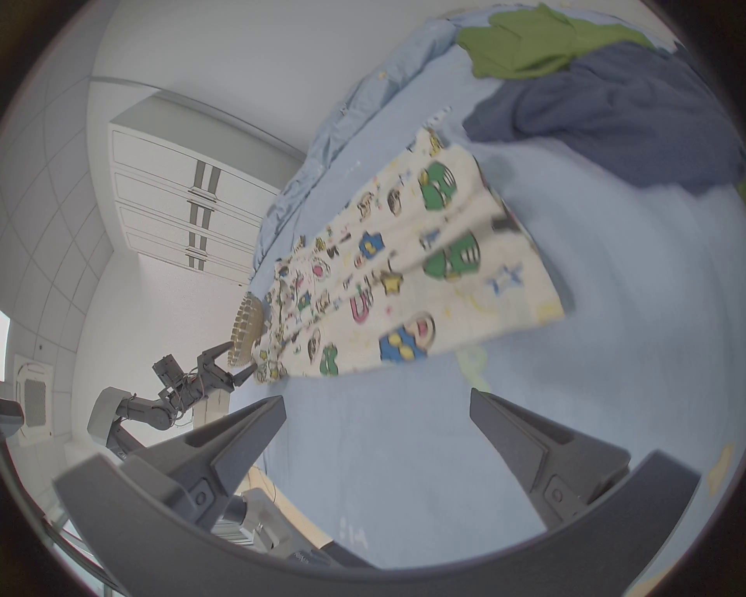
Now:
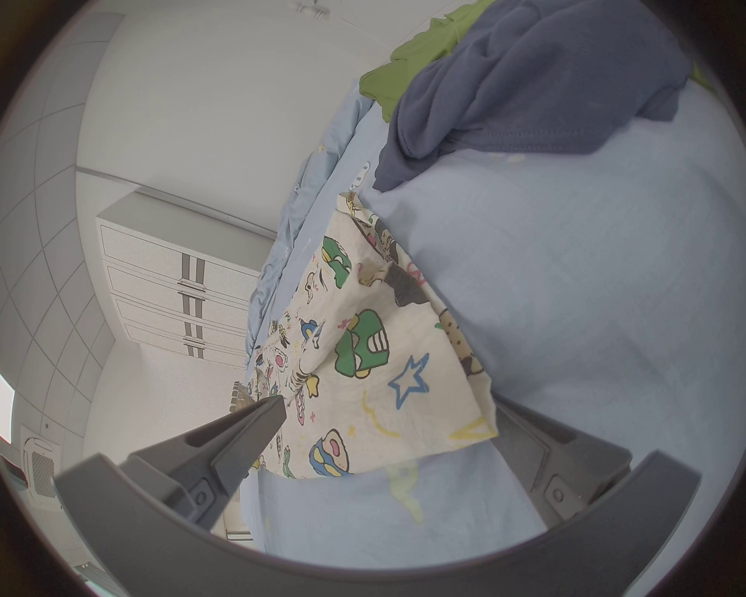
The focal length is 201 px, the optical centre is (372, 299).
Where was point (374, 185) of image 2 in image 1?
[465, 133]
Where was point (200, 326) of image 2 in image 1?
[205, 237]
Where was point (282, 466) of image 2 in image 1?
[318, 365]
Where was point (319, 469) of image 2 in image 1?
[388, 353]
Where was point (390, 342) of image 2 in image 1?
[482, 255]
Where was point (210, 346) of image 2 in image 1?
[213, 258]
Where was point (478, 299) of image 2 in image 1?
[556, 244]
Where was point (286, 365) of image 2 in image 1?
[327, 274]
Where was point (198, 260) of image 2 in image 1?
[214, 169]
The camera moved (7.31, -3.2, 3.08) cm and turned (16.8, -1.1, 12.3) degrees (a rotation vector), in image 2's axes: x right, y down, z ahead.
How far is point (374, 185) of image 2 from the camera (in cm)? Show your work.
In image 1: (465, 133)
Lens distortion: too large to triangulate
Depth by eye: about 18.4 cm
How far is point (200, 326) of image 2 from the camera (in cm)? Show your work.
In image 1: (205, 237)
Lens distortion: too large to triangulate
Depth by eye: about 151.6 cm
